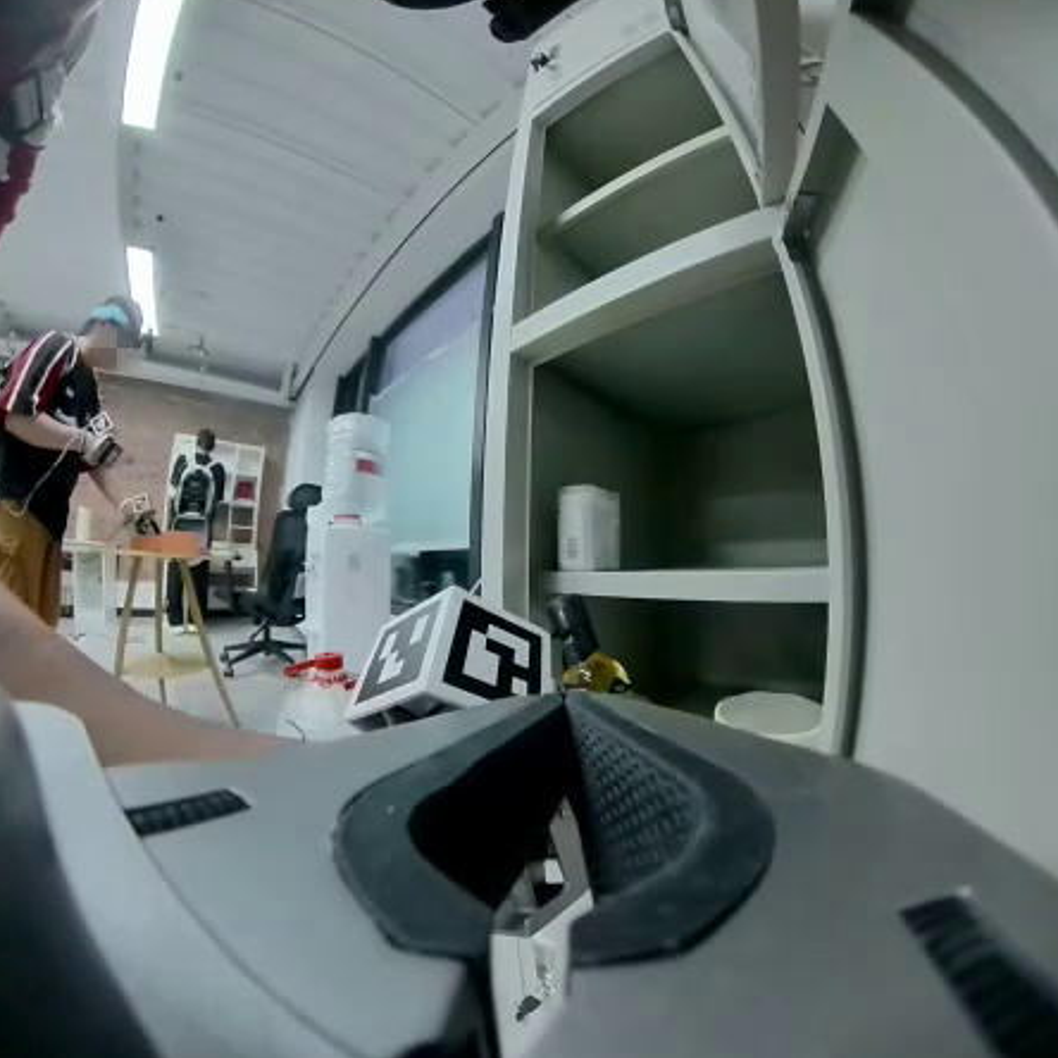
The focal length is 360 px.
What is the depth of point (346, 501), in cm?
133.4
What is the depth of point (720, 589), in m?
0.240
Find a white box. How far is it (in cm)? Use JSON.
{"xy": [458, 654], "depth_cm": 15.1}
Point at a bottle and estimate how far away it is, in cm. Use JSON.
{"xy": [592, 670], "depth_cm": 26.7}
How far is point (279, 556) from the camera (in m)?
1.799
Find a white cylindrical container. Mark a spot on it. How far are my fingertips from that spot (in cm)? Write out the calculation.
Where the fingertips would meet: at (542, 683), depth ≈ 10.7 cm
White cylindrical container: at (587, 508), depth ≈ 33.4 cm
Forward = object depth − fingertip depth = 33.4 − 10.7 = 22.7 cm
Right of the fingertips ≈ 2.8 cm
Down from the fingertips ≈ -5.8 cm
Straight-line distance = √(forward² + right² + down²) = √(22.7² + 2.8² + (-5.8)²) = 23.6 cm
